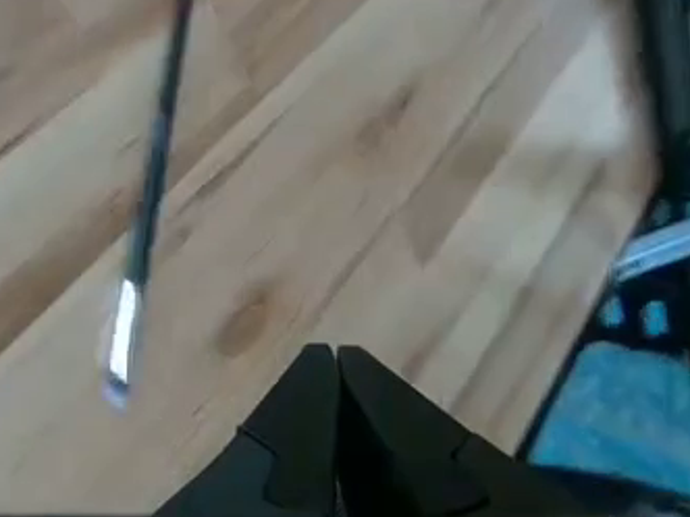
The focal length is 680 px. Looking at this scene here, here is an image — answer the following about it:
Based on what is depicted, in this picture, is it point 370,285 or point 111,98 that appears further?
point 370,285

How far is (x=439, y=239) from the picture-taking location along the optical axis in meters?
0.364

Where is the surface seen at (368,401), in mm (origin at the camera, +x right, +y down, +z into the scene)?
(3, 18, 84)

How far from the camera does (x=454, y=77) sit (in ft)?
1.158

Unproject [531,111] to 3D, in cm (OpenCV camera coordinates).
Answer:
(11.1, -8.9, 42.0)

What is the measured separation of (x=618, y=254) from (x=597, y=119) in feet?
0.410

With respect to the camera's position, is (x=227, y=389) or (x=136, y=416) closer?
(x=136, y=416)

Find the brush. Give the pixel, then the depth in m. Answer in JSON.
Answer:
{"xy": [148, 198], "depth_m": 0.226}

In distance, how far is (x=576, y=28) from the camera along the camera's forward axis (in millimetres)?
449

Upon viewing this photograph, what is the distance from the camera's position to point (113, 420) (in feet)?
0.743

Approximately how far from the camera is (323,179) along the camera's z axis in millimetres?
290

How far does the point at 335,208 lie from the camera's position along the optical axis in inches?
11.75

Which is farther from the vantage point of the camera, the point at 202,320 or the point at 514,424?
the point at 514,424

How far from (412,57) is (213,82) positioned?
12.1 cm

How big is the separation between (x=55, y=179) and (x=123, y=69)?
1.68 inches

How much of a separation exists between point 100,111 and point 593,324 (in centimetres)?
44.3

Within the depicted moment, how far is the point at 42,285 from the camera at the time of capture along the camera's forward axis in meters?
0.201

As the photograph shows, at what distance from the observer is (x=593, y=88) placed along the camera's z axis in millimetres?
481
